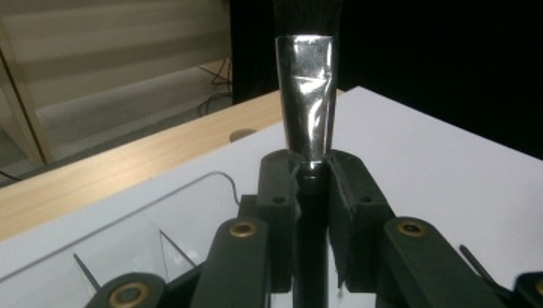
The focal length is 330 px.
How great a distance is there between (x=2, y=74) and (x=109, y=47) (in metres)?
0.37

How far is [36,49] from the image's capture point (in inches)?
44.87

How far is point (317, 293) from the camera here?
88 mm

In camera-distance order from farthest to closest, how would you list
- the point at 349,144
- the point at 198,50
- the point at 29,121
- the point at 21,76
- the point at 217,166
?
the point at 198,50 > the point at 29,121 > the point at 21,76 > the point at 349,144 > the point at 217,166

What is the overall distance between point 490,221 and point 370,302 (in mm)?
177

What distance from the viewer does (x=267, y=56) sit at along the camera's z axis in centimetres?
141.1

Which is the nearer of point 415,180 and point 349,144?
point 415,180

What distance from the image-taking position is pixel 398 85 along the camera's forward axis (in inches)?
39.83

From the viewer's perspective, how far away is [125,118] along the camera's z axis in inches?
65.53

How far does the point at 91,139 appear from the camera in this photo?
1.50 metres

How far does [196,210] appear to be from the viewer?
191 mm

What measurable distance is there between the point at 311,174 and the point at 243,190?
252mm

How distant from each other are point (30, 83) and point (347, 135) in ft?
4.02

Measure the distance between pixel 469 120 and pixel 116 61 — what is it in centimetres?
130.9

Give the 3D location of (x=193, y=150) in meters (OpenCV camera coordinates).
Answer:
(-0.098, -0.005, 0.416)

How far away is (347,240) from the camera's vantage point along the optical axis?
2.89 inches

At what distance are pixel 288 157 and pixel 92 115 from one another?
177.2 centimetres

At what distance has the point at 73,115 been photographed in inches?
61.56

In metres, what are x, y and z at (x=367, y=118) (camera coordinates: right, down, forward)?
(0.143, -0.053, 0.485)

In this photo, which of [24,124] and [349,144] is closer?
[349,144]

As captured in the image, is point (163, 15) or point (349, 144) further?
point (163, 15)

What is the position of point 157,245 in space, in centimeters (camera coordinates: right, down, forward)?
(-6.1, 4.9, 17.6)

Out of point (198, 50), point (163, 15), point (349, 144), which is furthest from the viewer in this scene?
point (198, 50)
